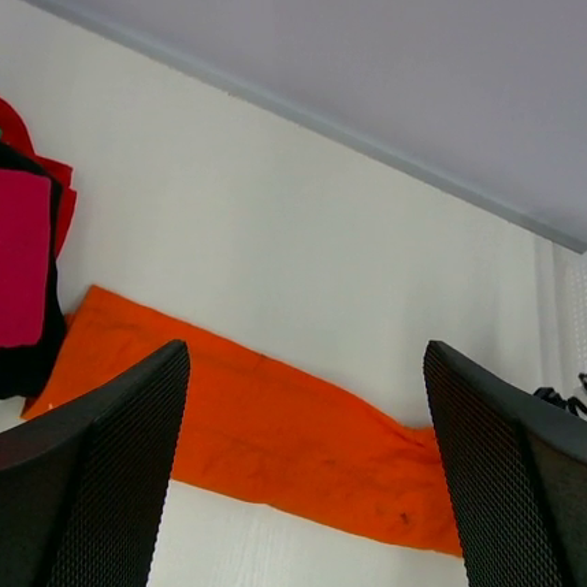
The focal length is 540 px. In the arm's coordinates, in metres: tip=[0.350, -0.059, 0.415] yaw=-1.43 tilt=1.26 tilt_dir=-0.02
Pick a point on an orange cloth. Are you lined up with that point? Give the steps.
Orange cloth: at (271, 435)
Going straight down, the gripper lands at: (109, 441)
Error right in the picture ≈ 0.155 m
Error up in the picture ≈ 0.011 m
Picture right, in the arm's axes = (cos(yaw), sin(yaw)) = (cos(-1.43), sin(-1.43)) = (0.140, -0.990)
Picture up, in the arm's axes = (-sin(yaw), cos(yaw)) = (0.990, 0.140)
Move = error right × picture right + error up × picture up = 0.155 × (0.140, -0.990) + 0.011 × (0.990, 0.140) = (0.033, -0.152) m
New position = tip + move = (0.350, -0.059) + (0.033, -0.152) = (0.383, -0.211) m
Length of the move = √(0.033² + (-0.152)²) = 0.156 m
Lined up (within 0.02 m)? 0.156 ≥ 0.02, so no
